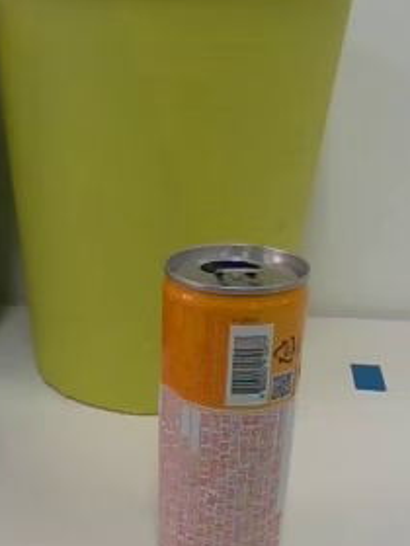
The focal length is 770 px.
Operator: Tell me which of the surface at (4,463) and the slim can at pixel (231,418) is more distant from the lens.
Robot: surface at (4,463)
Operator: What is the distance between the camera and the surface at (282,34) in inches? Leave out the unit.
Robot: 14.7
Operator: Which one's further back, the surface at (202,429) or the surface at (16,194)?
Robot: surface at (16,194)
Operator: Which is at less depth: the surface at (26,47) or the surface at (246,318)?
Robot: surface at (246,318)
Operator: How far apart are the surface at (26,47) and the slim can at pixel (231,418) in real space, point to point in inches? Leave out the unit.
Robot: 8.6
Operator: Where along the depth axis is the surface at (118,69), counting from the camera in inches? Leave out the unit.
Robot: 14.3
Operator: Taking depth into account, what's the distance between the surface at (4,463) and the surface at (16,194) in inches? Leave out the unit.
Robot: 6.0
